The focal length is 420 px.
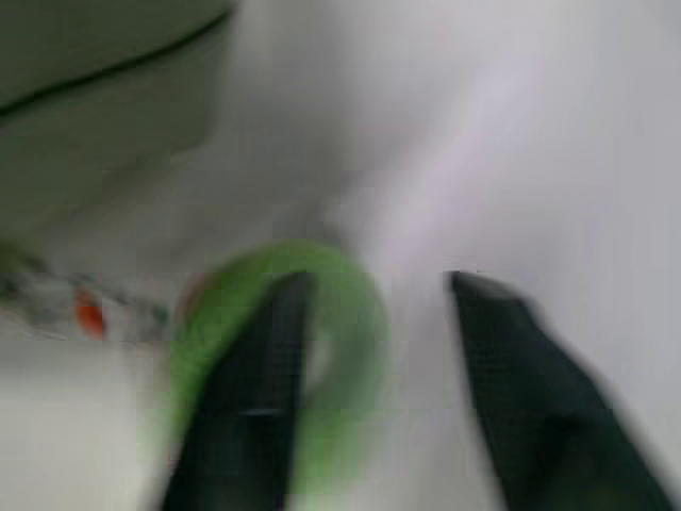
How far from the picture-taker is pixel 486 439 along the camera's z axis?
7.8 centimetres

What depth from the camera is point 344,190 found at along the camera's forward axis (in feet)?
0.478

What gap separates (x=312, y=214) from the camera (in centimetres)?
14.1

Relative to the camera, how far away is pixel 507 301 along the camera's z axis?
0.257ft

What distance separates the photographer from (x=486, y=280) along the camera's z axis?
0.294 ft

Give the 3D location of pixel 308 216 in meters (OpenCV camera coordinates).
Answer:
(-0.009, -0.013, 0.140)

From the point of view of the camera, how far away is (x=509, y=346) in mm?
69

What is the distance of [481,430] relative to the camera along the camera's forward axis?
3.18 inches

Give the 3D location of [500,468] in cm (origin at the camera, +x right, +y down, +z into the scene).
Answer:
(2.9, 3.7, 7.3)

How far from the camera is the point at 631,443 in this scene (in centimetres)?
6.2

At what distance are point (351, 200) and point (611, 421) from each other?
0.100m

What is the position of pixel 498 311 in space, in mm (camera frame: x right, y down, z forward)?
(30, 10, 77)

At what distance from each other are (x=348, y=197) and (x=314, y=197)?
1.2 centimetres

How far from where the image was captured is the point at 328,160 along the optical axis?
147mm
